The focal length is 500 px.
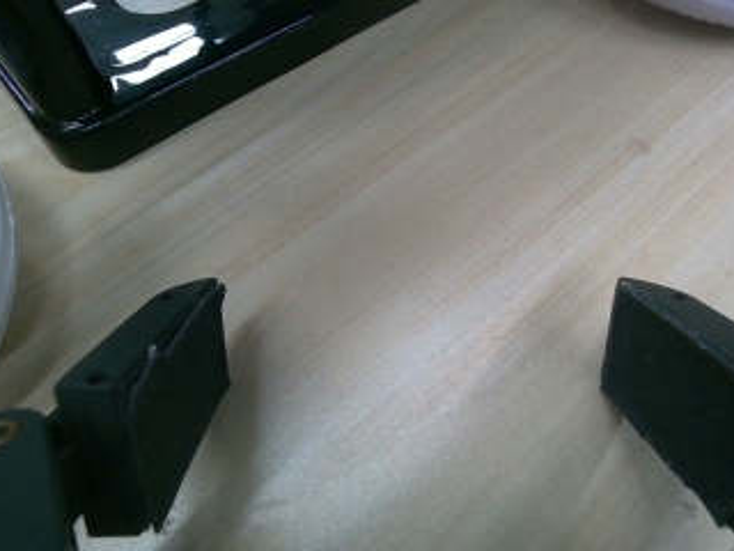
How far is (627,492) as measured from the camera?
0.304 ft

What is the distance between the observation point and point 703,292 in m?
0.113

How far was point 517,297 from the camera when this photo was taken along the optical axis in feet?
0.367

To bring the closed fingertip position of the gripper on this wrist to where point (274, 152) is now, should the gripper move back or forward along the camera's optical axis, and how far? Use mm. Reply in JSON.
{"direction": "forward", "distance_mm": 19}

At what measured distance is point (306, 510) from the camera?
0.091m

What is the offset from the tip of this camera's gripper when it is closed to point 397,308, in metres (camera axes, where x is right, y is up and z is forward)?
(-0.003, 0.000, -0.003)

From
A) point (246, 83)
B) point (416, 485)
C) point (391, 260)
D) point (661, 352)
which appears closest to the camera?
point (661, 352)

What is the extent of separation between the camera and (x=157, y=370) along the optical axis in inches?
2.48

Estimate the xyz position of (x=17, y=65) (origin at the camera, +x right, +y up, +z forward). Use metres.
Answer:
(-0.077, 0.046, 0.109)

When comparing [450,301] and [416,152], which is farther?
[416,152]

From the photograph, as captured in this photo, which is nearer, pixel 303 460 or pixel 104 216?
pixel 303 460

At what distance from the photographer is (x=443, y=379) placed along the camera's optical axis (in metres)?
0.103

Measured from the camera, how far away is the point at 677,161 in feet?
0.431

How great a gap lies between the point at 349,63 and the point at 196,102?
0.155 ft

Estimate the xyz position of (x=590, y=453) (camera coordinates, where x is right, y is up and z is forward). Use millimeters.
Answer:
(43, -34, 96)

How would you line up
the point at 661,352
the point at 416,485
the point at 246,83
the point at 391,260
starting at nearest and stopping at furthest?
the point at 661,352 → the point at 416,485 → the point at 391,260 → the point at 246,83

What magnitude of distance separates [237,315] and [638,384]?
0.079 metres

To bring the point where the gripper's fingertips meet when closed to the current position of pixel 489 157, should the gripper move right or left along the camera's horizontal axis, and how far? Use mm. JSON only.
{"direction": "right", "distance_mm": 23}

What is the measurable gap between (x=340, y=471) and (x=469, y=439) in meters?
0.026

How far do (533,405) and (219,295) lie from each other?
65mm

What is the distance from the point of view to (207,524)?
0.295 feet

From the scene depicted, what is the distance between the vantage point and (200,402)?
78mm

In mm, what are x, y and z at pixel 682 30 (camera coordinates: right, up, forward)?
(101, 78, 158)

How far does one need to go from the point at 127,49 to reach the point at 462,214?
9.9cm

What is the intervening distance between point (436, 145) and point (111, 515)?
0.360 ft

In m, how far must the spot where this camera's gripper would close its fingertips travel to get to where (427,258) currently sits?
0.013

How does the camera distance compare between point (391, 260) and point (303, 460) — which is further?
point (391, 260)
